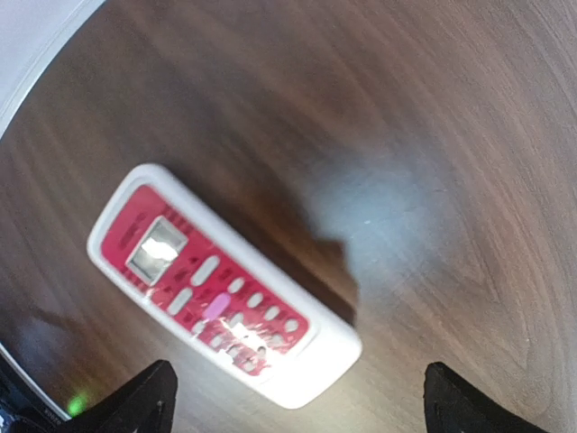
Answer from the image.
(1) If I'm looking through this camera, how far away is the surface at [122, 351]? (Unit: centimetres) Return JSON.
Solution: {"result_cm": 14.3}
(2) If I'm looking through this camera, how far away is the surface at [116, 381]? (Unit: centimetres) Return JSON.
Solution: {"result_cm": 14.7}
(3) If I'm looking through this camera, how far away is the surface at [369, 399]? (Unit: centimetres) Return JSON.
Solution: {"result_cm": 15.6}
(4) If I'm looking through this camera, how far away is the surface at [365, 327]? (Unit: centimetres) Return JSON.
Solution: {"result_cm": 14.7}
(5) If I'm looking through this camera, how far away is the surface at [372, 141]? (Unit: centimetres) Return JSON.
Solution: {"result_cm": 13.2}
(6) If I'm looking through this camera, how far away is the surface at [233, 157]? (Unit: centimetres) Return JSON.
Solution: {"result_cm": 13.0}
